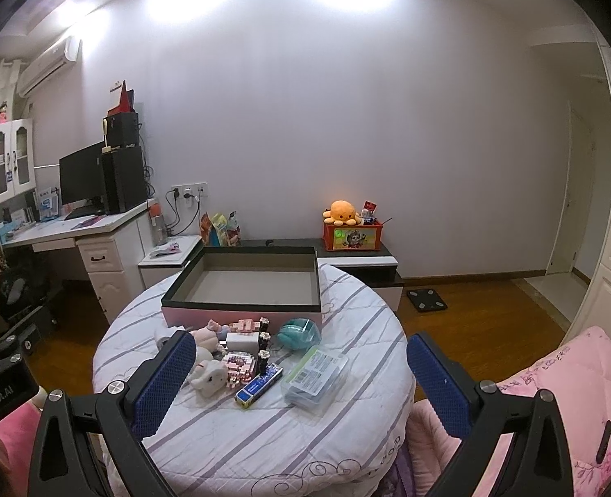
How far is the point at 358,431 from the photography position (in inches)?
9.16

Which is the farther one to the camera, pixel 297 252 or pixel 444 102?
pixel 444 102

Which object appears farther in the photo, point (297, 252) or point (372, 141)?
point (372, 141)

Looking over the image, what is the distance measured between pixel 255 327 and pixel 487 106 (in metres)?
2.091

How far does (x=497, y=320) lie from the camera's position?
54.43 inches

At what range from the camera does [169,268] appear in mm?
1217

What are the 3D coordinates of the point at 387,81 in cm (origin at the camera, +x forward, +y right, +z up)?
(125.5, 51.0, 103.7)

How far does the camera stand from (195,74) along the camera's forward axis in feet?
3.778

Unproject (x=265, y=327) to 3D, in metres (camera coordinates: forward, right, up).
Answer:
(0.361, -0.059, -0.118)

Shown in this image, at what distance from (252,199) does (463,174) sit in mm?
1478

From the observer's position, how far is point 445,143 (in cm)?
142.0

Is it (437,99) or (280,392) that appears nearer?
(280,392)

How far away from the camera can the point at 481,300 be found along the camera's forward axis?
1.622 metres

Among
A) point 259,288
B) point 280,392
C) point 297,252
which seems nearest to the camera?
point 280,392

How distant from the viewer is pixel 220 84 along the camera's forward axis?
3.940 feet

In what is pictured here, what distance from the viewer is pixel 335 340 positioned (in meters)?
0.385

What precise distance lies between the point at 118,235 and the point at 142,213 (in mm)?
278

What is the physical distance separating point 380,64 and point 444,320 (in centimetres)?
167.3

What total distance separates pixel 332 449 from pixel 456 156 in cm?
182.9

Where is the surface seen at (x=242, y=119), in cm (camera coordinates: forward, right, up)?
(130.6, -36.0, 75.2)

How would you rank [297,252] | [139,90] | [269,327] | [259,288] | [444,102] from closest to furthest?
1. [269,327]
2. [259,288]
3. [297,252]
4. [139,90]
5. [444,102]

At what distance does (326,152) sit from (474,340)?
1464mm

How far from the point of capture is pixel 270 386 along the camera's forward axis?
11.74 inches
